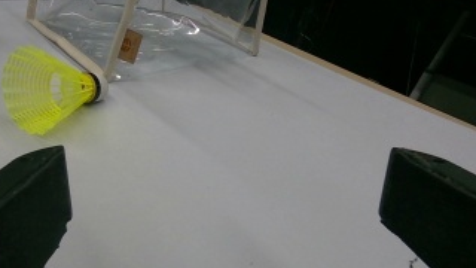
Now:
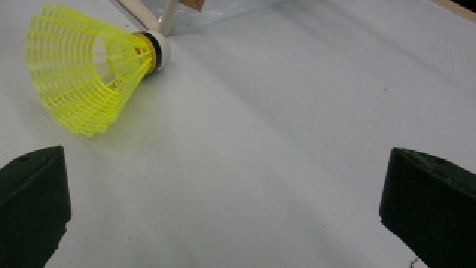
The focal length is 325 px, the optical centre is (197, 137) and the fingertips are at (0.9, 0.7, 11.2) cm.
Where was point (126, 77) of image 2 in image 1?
[74, 102]
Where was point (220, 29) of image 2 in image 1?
[152, 78]
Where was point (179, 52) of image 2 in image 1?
[117, 91]
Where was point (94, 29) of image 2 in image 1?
[52, 67]
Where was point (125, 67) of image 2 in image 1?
[74, 96]
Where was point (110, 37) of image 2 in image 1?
[64, 75]
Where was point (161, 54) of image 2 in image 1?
[100, 87]
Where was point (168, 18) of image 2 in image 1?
[111, 69]
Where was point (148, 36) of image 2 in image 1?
[90, 74]
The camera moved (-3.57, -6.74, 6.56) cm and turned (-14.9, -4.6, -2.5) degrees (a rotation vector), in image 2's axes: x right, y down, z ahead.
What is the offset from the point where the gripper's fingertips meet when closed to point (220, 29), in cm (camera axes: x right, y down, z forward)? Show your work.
Same point in image 1: (152, 78)
Lens distortion: small
Without the rotation = (152, 78) rotated by (14.9, 4.6, 2.5) degrees = (180, -17)
Parallax in y = -17 − 29 = -46 px
Pixels from centre = -17 − 137 = -154 px
Depth = (focal length × move down − pixels from centre × move ahead) ÷ parallax = (325 × (-6.74) − (-154) × 6.56) ÷ (-46) = (-2190.5 − (-1010.24)) ÷ (-46) = -1180.26 ÷ (-46) = 25.7 cm
Right of the camera ≈ 1.9 cm
Down from the camera ≈ -8.7 cm
From the fingertips = (right, down, depth) − fingertips = (1.9, -8.7, 25.7) − (0.9, 0.7, 11.2) = (1.0, -9.4, 14.5) cm
Is that point where the fingertips would close? no
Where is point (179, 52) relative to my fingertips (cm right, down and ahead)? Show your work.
Same point in image 1: (117, 91)
Lens distortion: small
Without the rotation = (117, 91) rotated by (14.9, 4.6, 2.5) degrees = (143, -2)
Parallax in y = -2 − 52 = -54 px
Pixels from centre = -2 − 137 = -139 px
Depth = (focal length × move down − pixels from centre × move ahead) ÷ parallax = (325 × (-6.74) − (-139) × 6.56) ÷ (-54) = (-2190.5 − (-911.84)) ÷ (-54) = -1278.66 ÷ (-54) = 23.7 cm
Right of the camera = (x − centre x) × depth ÷ focal length = (179 − 197) × 23.7 ÷ 325 = -1.3 cm
Down from the camera = (y − centre y) × depth ÷ focal length = (52 − 137) × 23.7 ÷ 325 = -6.2 cm
From the fingertips = (right, down, depth) − fingertips = (-1.3, -6.2, 23.7) − (0.9, 0.7, 11.2) = (-2.2, -6.9, 12.5) cm
Is that point where the fingertips would close? no
